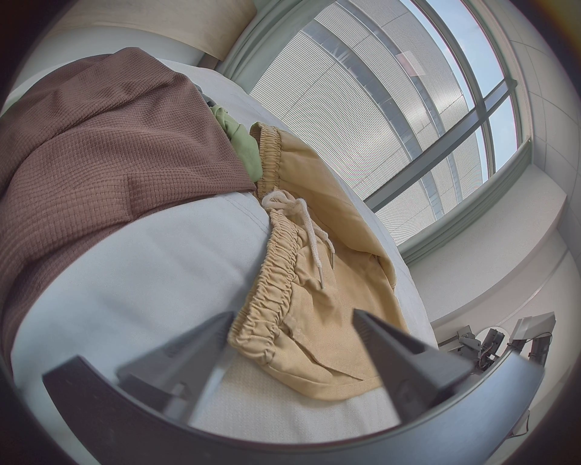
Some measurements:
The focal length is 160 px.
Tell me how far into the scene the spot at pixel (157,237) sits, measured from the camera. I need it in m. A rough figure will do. 0.06 metres
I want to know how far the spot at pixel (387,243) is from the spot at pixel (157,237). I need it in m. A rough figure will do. 1.02 metres
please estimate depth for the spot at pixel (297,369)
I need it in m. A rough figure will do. 0.08 metres
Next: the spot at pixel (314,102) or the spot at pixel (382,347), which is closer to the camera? the spot at pixel (382,347)
